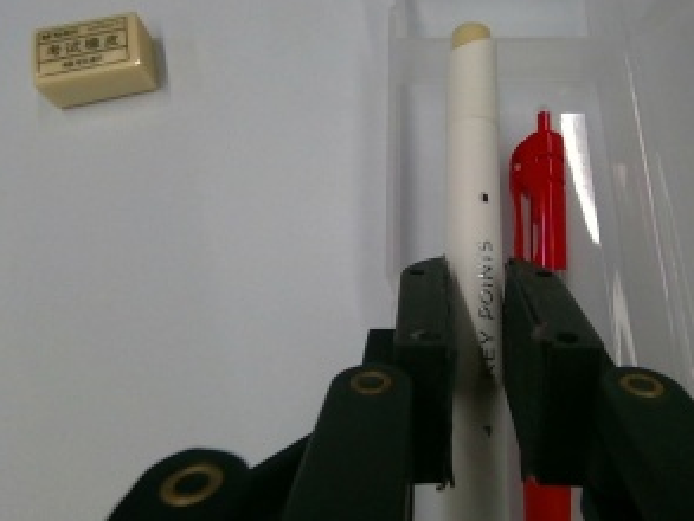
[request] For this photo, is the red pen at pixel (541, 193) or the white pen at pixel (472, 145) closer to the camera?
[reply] The white pen, by the look of it.
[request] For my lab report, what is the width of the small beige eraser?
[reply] About 0.9 inches across.
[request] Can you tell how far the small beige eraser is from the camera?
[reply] Around 6.3 inches.
